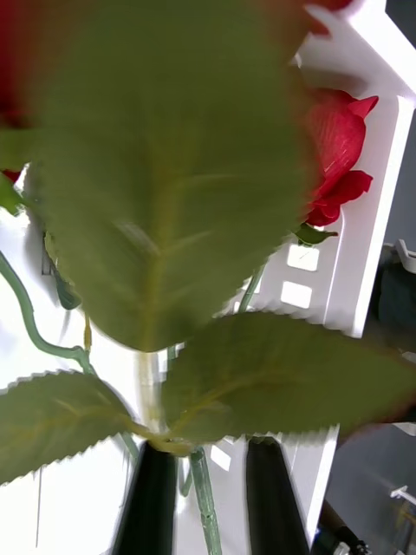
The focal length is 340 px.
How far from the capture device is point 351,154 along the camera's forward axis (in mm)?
162

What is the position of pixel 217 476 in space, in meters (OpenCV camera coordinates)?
(0.012, 0.162, 0.277)

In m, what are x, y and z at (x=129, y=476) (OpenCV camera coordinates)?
(-0.054, 0.143, 0.245)

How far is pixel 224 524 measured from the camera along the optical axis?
26.1 cm

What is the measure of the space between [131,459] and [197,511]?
0.273 feet

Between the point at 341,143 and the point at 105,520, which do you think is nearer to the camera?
the point at 341,143

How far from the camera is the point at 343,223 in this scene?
195 mm

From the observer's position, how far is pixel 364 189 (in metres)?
0.168

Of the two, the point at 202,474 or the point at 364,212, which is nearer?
the point at 364,212

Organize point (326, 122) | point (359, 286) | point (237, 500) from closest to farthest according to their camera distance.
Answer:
point (326, 122) < point (359, 286) < point (237, 500)

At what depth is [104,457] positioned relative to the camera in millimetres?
226

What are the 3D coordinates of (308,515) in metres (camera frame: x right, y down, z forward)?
(0.071, 0.161, 0.228)

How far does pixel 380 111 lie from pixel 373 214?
52 mm

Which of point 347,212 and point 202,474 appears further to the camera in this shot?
point 202,474

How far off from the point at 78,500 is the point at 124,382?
0.275ft

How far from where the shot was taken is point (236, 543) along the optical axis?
0.251 m

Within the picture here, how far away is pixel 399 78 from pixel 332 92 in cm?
2.9

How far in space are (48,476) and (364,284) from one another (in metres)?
0.219

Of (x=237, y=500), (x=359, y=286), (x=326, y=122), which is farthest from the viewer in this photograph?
(x=237, y=500)

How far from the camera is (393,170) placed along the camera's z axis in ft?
0.612

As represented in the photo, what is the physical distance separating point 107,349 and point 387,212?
7.22 inches

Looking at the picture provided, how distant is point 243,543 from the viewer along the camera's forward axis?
24.8cm

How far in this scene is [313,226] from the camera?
0.191 metres
